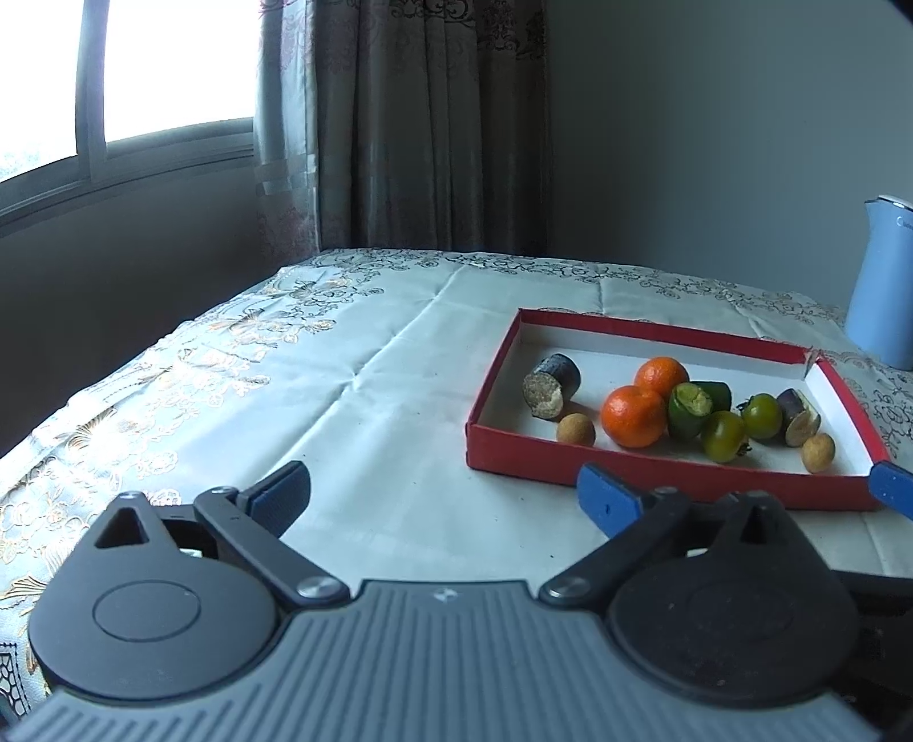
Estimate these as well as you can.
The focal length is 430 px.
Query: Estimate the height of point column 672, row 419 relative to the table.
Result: Approximately 2.7 cm.
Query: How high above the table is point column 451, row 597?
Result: Approximately 11.9 cm.
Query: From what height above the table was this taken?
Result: Approximately 18.0 cm.
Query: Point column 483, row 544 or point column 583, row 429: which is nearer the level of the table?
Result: Point column 483, row 544.
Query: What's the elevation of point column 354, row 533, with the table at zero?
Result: Approximately 0.0 cm.
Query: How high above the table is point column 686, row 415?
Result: Approximately 3.4 cm.
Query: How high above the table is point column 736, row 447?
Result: Approximately 2.0 cm.
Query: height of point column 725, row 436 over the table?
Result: Approximately 2.5 cm.
